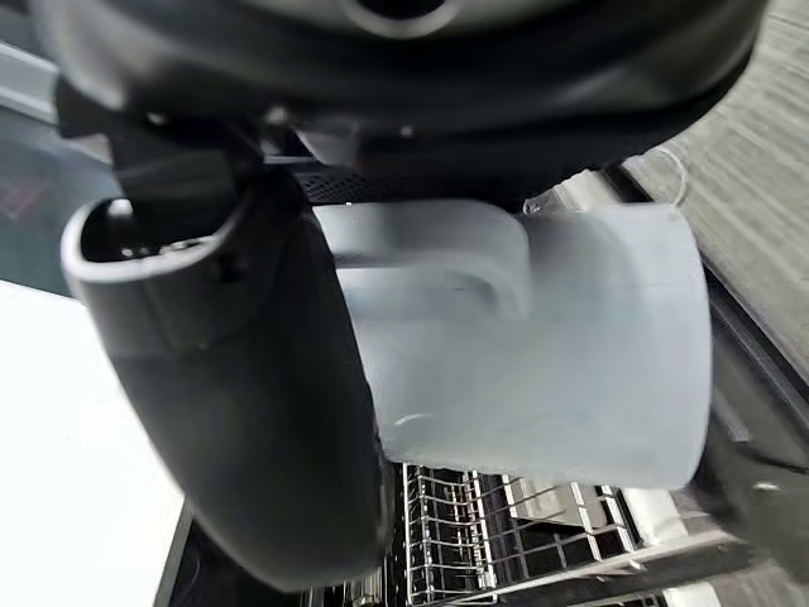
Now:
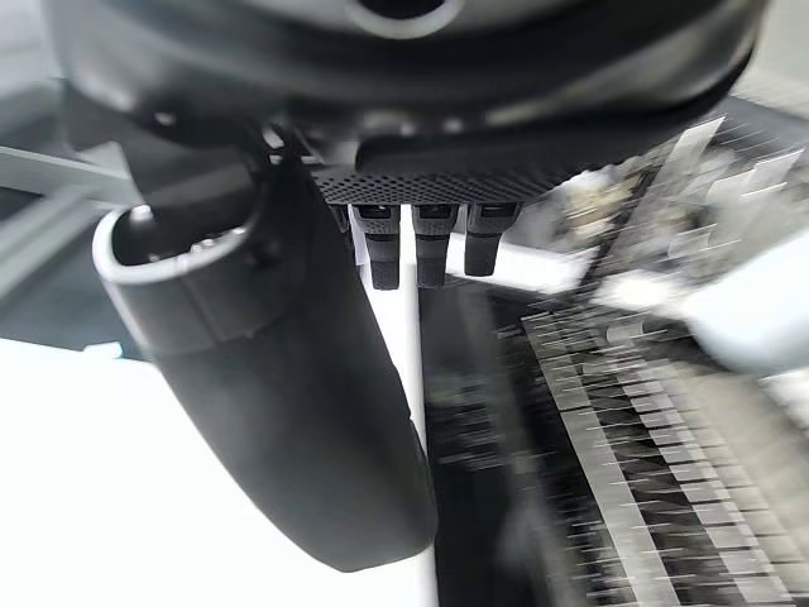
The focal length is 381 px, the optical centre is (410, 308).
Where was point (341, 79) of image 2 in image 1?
on the gripper
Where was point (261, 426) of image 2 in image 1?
on the gripper
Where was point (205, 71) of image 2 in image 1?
on the gripper
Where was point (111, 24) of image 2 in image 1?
on the gripper
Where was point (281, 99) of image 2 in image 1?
on the gripper
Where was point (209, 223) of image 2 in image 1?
on the gripper
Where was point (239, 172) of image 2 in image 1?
on the gripper
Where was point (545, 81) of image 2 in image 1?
on the gripper
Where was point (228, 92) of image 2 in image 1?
on the gripper
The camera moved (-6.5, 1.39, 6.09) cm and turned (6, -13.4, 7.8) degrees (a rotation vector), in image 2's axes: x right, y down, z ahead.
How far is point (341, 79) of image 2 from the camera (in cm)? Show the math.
Match in image 1: it moves with the camera, so can't triangulate
Estimated depth ≈ 4.4 cm
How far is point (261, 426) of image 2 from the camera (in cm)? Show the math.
Match in image 1: it moves with the camera, so can't triangulate
Estimated depth ≈ 6.1 cm
